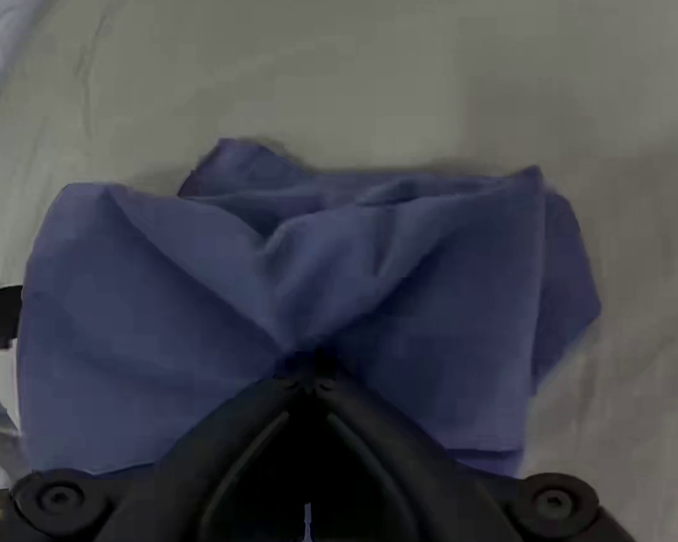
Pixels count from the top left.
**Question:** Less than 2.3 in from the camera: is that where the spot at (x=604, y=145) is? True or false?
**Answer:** false

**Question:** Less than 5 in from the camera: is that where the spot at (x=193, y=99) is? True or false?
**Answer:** false

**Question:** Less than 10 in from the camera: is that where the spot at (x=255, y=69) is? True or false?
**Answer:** true

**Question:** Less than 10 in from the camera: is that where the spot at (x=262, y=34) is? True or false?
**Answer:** true

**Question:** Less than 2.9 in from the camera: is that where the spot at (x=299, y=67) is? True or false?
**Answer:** false

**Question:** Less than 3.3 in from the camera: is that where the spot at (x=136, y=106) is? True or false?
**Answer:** false

